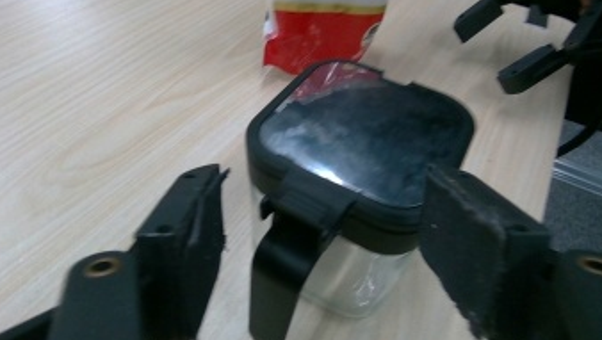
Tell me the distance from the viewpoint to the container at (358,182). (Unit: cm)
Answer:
Roughly 12.5 centimeters from the viewpoint.
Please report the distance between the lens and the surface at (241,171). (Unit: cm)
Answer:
The camera is 24.1 centimeters from the surface at (241,171).
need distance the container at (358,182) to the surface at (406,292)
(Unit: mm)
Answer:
Around 99 millimeters.
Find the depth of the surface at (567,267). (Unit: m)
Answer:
Somewhere near 0.064 meters.
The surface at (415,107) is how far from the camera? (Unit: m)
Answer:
Approximately 0.150 meters.
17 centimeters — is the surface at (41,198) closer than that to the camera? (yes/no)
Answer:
no
